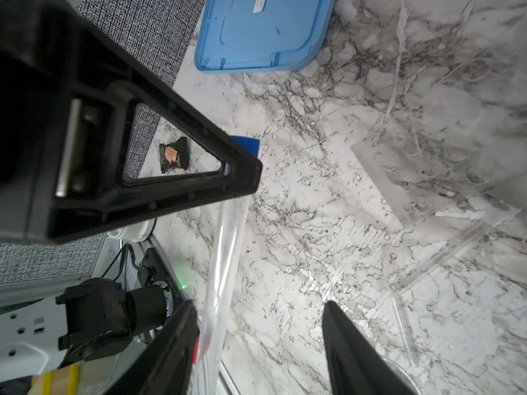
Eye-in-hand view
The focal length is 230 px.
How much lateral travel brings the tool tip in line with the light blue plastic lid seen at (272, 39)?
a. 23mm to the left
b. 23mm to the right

b.

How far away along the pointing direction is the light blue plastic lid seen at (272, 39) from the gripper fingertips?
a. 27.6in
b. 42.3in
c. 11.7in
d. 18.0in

c.

